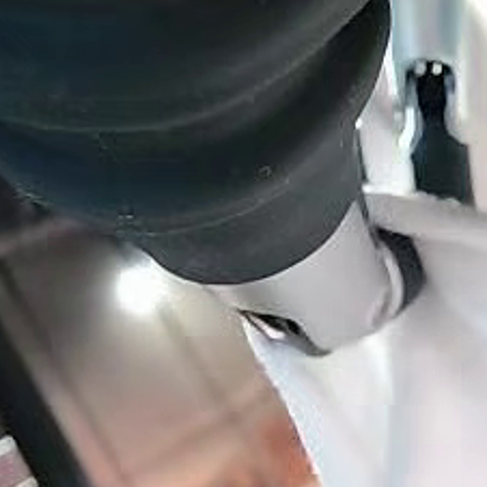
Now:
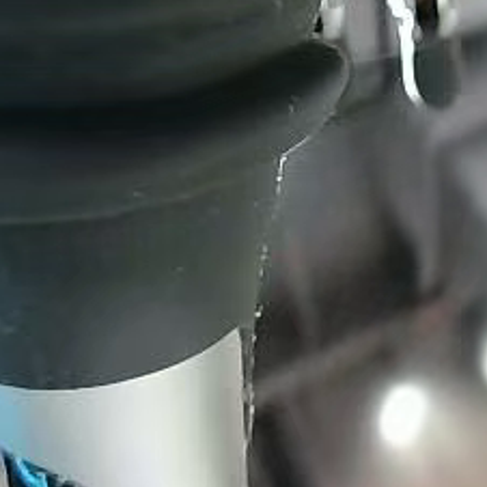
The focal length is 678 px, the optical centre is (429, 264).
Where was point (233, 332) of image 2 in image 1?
on the gripper
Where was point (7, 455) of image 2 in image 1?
on the gripper
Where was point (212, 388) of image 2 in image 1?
on the gripper
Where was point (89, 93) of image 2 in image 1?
on the gripper
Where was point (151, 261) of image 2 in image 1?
on the gripper
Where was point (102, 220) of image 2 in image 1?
on the gripper
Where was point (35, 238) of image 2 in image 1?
on the gripper
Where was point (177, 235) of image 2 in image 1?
on the gripper
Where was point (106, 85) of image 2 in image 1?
on the gripper
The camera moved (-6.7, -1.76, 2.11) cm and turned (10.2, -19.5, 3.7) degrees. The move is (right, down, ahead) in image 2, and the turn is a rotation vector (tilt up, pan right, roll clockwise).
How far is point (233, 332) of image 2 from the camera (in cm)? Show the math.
Match in image 1: it moves with the camera, so can't triangulate
Depth by eye ≈ 8.9 cm
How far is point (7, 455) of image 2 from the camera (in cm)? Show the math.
Match in image 1: it moves with the camera, so can't triangulate
Depth by eye ≈ 8.6 cm
